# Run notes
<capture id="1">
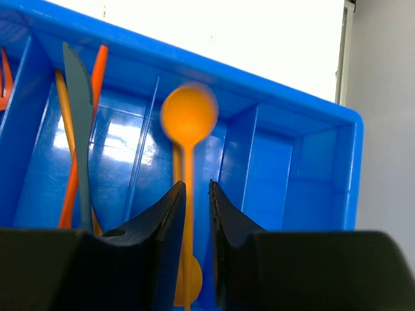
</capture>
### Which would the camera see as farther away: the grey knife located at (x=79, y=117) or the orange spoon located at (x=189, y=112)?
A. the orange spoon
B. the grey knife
A

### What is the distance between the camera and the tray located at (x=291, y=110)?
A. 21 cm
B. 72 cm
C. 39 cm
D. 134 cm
A

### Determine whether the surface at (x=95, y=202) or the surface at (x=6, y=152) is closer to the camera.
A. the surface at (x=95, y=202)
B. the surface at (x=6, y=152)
B

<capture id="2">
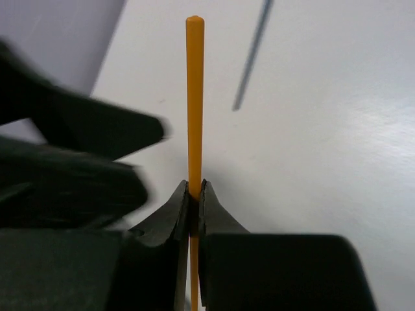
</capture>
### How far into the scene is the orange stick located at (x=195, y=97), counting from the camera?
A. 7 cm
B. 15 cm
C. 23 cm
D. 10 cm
D

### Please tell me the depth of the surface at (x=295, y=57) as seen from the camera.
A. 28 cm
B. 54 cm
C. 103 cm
A

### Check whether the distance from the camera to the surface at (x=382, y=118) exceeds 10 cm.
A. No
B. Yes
B

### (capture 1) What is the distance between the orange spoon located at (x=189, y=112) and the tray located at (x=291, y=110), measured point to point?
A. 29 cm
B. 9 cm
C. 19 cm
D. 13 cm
B

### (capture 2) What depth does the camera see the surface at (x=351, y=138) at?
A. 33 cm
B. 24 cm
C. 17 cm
B

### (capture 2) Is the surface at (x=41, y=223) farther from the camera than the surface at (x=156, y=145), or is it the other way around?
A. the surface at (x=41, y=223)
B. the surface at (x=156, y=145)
B

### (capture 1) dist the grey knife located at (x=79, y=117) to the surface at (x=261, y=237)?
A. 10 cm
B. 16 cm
B

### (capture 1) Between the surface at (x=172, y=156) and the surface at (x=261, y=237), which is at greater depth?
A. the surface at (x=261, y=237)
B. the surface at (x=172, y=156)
B

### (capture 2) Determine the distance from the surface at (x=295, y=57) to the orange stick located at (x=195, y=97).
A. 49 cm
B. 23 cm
B

